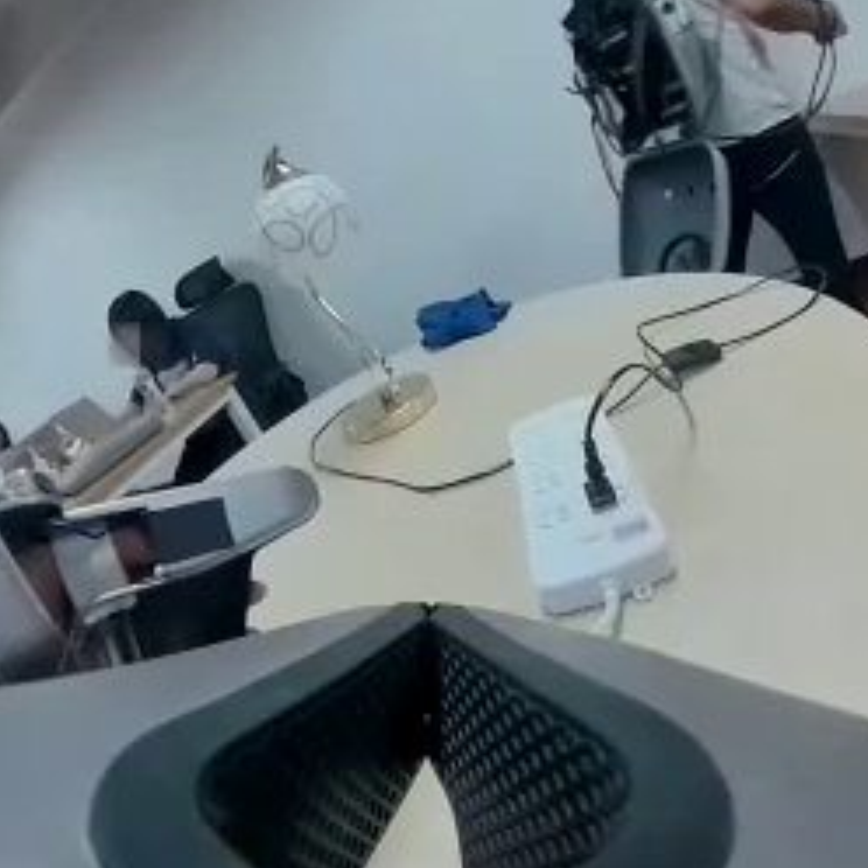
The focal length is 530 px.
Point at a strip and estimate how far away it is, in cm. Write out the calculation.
Position in the image: (575, 502)
Edges: (522, 533), (634, 484)
Size in the image = √((634 − 522)² + (533 − 484)²) = 122 px
Real size ≈ 8.3 cm
Distance from the camera = focal length × real size ÷ size in the image = 530 × 8.3 ÷ 122 = 36.1 cm
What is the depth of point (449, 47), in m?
1.685
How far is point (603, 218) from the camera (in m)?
1.775
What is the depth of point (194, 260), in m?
2.227
